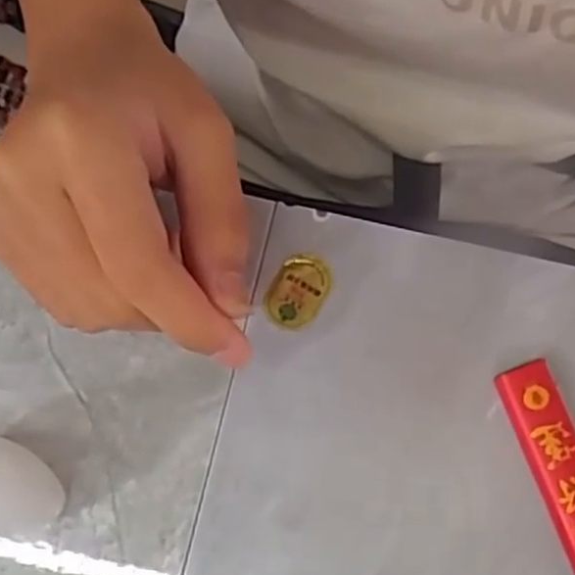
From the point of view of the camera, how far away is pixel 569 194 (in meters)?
0.404

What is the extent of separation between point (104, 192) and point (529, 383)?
5.56 inches

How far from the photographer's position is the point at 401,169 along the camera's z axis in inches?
14.88

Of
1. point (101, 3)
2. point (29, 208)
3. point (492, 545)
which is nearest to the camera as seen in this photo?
point (29, 208)

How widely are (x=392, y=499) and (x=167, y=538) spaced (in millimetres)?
73

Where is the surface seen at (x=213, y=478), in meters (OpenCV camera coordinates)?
(-0.024, 0.062, 0.244)

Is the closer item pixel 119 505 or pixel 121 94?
pixel 121 94

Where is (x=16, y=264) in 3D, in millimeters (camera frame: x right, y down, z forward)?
(-78, -6, 227)

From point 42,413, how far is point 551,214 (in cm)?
27.8

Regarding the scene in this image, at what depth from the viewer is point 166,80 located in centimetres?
22.4

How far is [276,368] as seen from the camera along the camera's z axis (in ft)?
0.832

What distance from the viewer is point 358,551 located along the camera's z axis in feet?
0.778

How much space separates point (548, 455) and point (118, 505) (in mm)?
138

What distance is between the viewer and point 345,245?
10.37 inches

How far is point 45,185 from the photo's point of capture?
0.207 m

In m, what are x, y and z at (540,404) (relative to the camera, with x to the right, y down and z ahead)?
(0.081, 0.037, 0.236)

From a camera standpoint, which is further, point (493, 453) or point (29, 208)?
point (493, 453)

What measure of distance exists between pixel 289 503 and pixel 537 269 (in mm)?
115

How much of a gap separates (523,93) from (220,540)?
211 mm

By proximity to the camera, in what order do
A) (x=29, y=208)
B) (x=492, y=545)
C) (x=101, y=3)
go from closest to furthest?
(x=29, y=208) < (x=492, y=545) < (x=101, y=3)

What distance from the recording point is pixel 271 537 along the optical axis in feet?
0.784

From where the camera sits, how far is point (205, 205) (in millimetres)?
221

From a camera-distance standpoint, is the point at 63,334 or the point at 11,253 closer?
the point at 11,253
